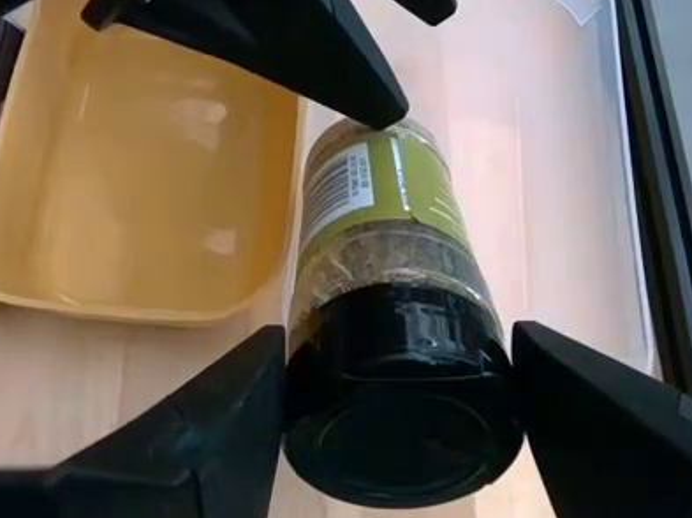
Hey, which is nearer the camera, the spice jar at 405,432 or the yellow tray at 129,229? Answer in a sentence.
Looking at the spice jar at 405,432 and the yellow tray at 129,229, the camera sits closer to the spice jar.
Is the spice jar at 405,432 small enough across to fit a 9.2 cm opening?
Yes
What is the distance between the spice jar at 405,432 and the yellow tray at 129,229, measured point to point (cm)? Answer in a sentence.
Between the spice jar at 405,432 and the yellow tray at 129,229, the distance is 17.6 cm.
